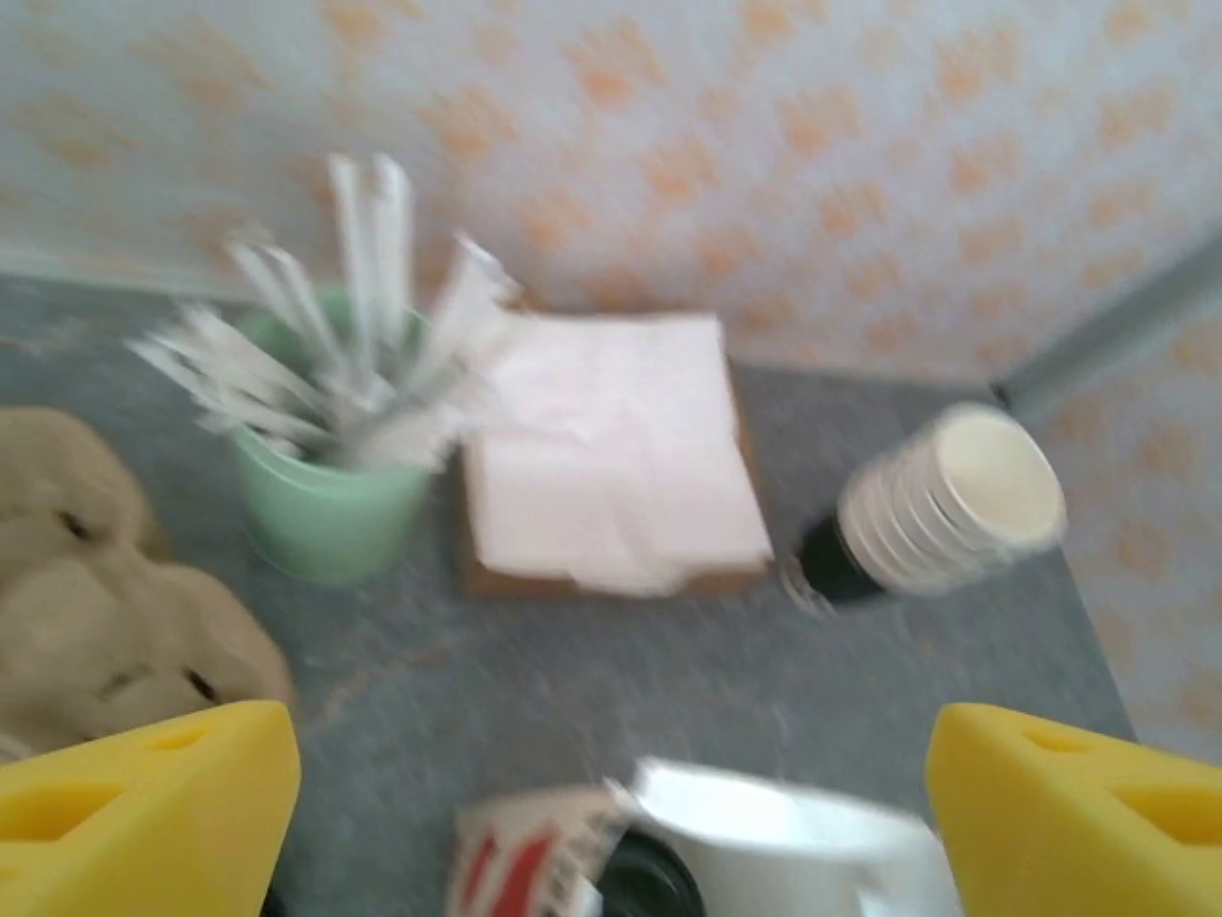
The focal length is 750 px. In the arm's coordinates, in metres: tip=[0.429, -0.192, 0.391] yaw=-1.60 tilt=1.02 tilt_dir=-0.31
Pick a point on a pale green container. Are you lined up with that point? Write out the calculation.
Pale green container: at (333, 526)
Going straight down, the gripper lands at: (337, 848)
Gap right in the picture: about -0.033 m
Gap up in the picture: about 0.143 m
Picture right, in the arm's axes = (cos(yaw), sin(yaw)) = (cos(-1.60), sin(-1.60)) = (-0.029, -1.000)
Picture up, in the arm's axes = (-sin(yaw), cos(yaw)) = (1.000, -0.029)
Move = gap right * picture right + gap up * picture up = -0.033 * (-0.029, -1.000) + 0.143 * (1.000, -0.029) = (0.144, 0.029) m
Target = tip + move = (0.429, -0.192) + (0.144, 0.029) = (0.573, -0.163) m
Distance to move = sqrt(0.144^2 + 0.029^2) = 0.147 m
Lined up (within 0.02 m)? 0.147 >= 0.02, so no
